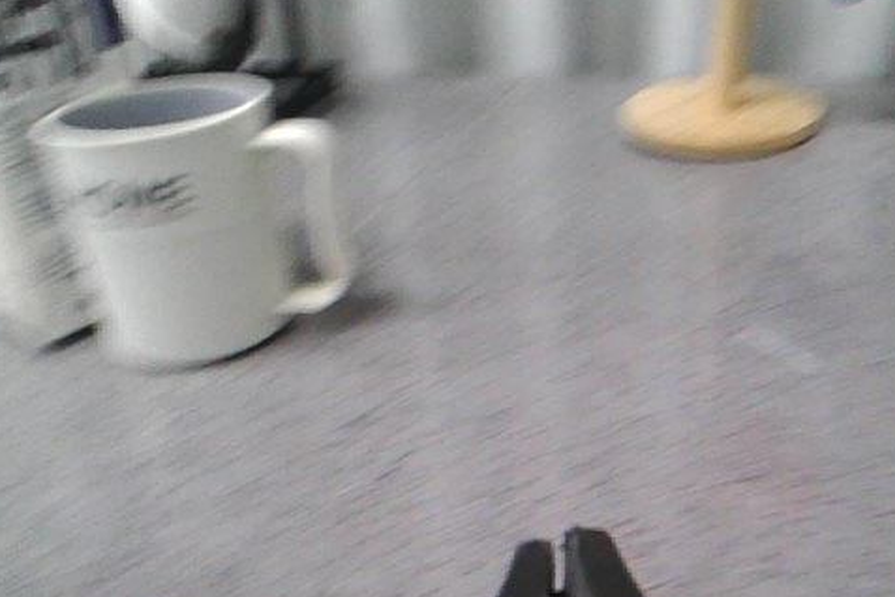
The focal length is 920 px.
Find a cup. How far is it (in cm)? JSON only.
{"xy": [162, 175], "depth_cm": 33.9}
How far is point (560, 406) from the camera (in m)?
0.344
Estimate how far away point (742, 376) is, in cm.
35.6
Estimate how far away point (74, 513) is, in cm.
30.3
